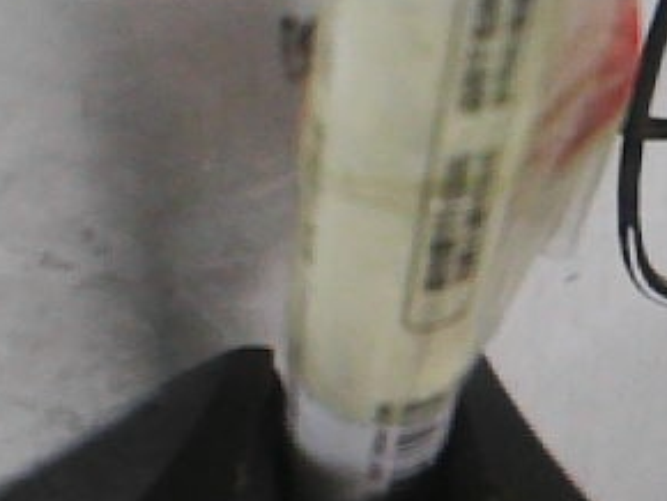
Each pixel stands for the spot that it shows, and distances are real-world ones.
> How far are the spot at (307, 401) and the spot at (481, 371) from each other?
roughly 0.023 m
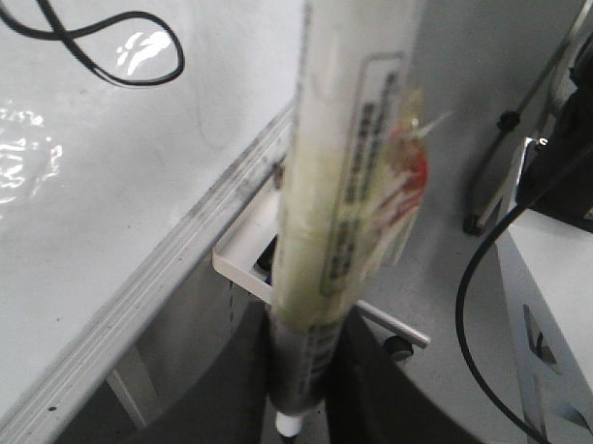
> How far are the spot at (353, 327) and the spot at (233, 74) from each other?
roughly 0.190 m
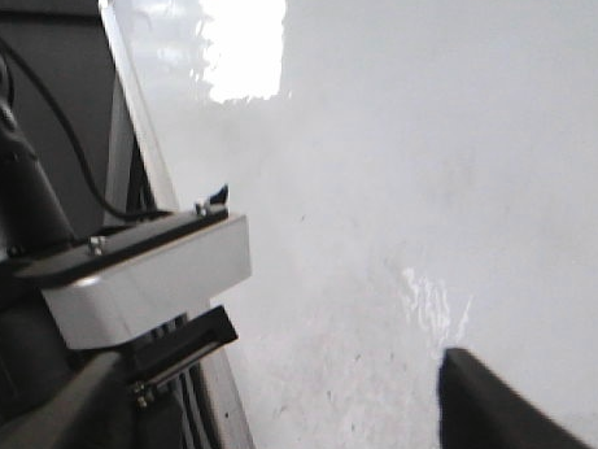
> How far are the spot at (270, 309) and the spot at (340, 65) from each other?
roughly 0.196 m
